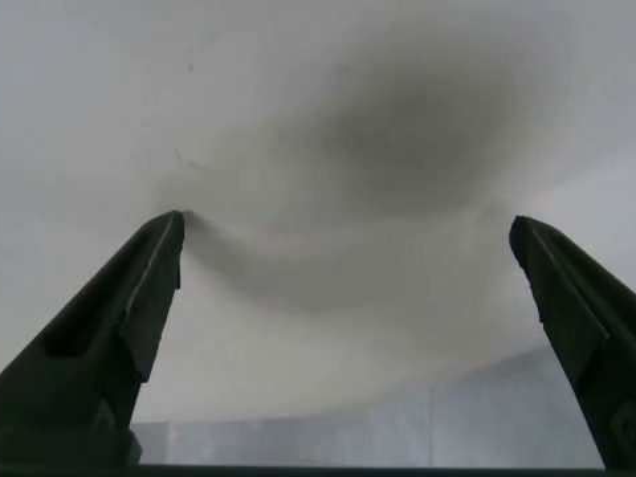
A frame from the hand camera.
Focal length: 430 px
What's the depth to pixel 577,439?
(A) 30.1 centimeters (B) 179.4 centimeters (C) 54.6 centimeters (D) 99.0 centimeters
C
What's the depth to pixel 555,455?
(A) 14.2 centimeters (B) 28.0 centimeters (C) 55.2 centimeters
C
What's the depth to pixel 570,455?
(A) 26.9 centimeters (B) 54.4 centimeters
B
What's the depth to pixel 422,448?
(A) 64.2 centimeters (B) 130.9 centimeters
A
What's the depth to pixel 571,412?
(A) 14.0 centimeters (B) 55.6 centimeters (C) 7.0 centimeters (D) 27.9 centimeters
B
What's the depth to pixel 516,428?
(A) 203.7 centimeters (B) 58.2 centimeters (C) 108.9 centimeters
B
